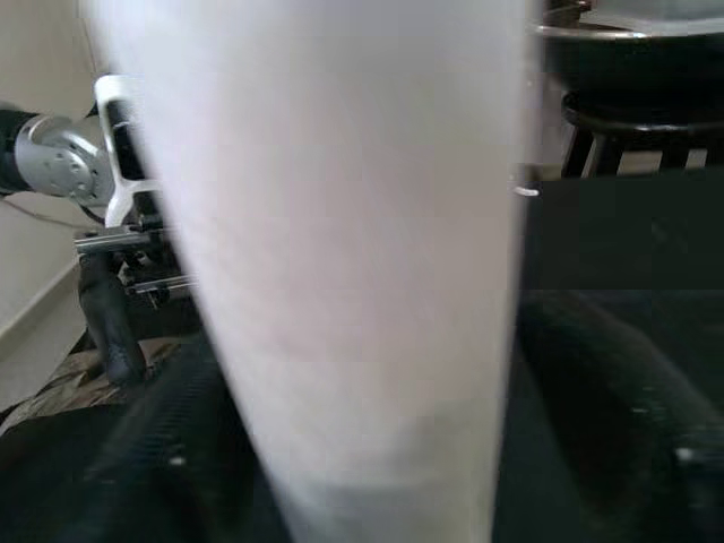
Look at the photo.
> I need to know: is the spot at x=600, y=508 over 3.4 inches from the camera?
No
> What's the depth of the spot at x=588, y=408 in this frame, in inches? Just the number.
2.6
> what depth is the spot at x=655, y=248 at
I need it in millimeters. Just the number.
353
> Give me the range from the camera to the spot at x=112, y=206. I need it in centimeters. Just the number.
23.3
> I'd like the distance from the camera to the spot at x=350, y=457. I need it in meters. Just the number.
0.062
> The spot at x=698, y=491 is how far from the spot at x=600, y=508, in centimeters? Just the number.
1.3
